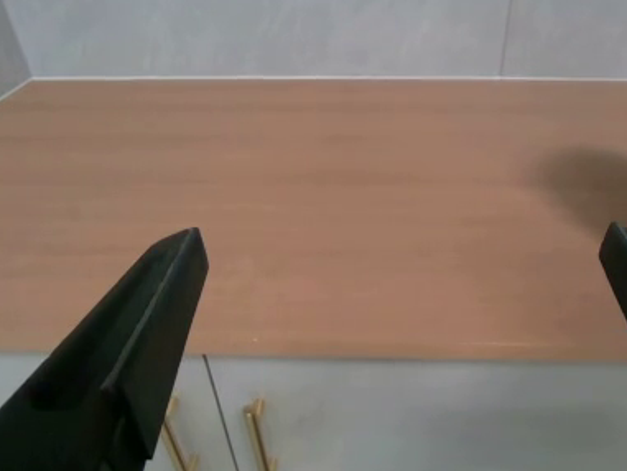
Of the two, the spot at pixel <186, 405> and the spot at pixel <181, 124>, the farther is the spot at pixel <181, 124>.
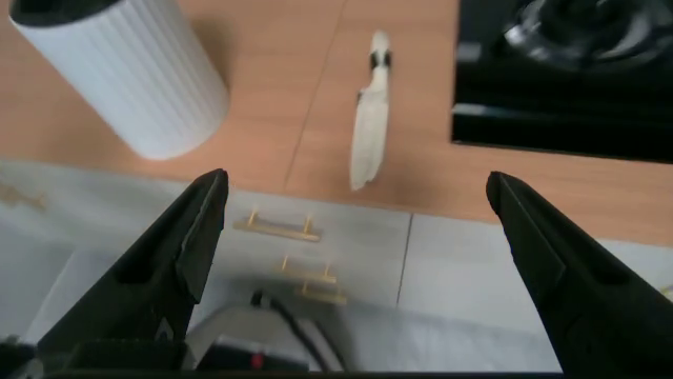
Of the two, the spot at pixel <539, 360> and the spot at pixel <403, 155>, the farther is the spot at pixel <539, 360>.
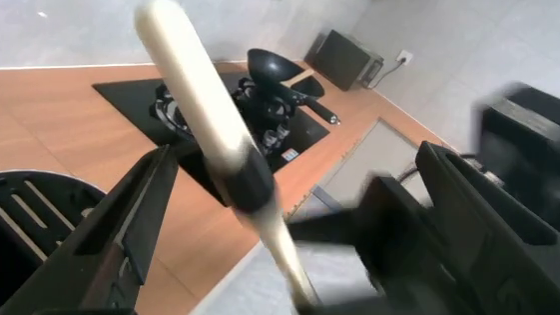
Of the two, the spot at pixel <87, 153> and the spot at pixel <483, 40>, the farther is the spot at pixel <483, 40>.
